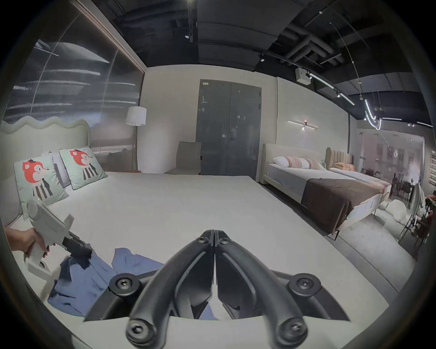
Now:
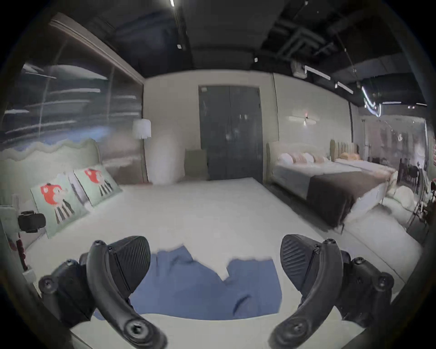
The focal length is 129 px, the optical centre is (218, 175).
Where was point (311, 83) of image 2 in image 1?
[313, 91]
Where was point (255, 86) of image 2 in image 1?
[258, 87]
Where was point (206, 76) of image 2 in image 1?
[209, 70]
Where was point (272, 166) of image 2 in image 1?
[267, 167]
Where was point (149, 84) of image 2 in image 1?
[150, 73]
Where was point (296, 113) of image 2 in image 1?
[296, 118]
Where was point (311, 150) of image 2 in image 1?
[307, 156]
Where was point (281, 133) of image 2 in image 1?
[279, 136]
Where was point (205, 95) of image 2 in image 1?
[205, 90]
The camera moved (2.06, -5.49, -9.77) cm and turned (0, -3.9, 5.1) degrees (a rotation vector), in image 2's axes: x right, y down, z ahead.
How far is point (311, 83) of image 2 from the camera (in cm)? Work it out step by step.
Same point in image 1: (313, 91)
Lens distortion: too large to triangulate
Estimated depth ≈ 255.7 cm
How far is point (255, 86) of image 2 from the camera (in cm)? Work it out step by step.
Same point in image 1: (258, 87)
Lens distortion: too large to triangulate
Estimated depth ≈ 257.3 cm
